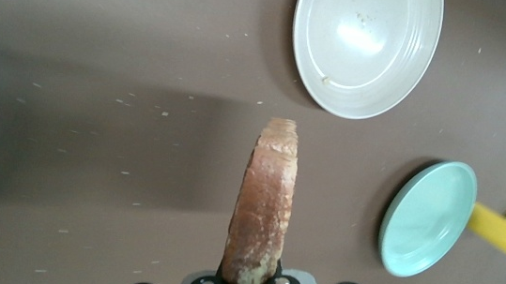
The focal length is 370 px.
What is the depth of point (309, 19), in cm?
36.0
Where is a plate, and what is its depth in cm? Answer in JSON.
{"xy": [370, 7], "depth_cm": 39.4}
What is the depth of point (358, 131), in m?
0.456
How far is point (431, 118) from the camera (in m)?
0.520
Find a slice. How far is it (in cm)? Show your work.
Pixel: (264, 204)
Endpoints: (230, 222), (284, 234)
Apparent size = sqrt((284 - 230)**2 + (234 - 222)**2) = 55 px
Real size ~ 1.8 cm
Distance from the camera = focal length * real size / apparent size = 370 * 1.8 / 55 = 12.1 cm
